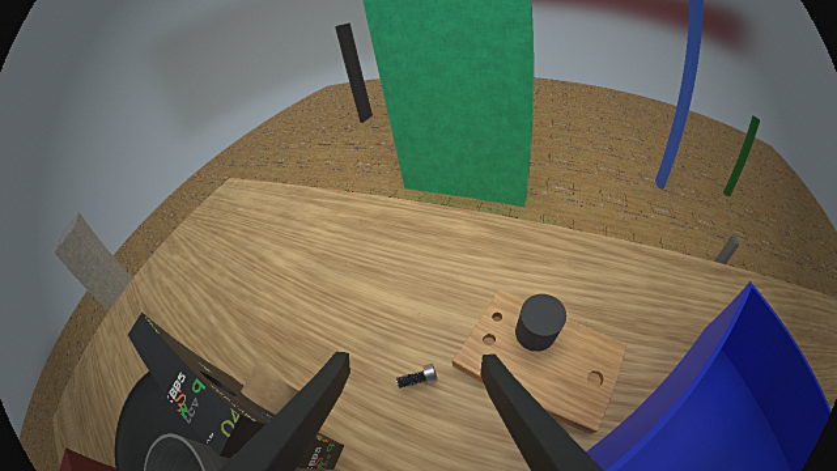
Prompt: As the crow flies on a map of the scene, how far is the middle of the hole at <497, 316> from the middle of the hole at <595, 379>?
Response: 9.5 cm

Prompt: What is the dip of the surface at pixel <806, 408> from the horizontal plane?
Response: 90 deg

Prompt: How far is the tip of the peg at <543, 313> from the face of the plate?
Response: 2.9 cm

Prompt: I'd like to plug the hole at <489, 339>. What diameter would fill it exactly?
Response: 1.0 cm

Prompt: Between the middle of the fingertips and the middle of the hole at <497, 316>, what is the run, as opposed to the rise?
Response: 8.4 cm

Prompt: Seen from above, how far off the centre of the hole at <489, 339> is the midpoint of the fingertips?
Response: 6.4 cm

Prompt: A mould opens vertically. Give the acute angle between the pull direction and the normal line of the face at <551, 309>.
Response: 0 deg

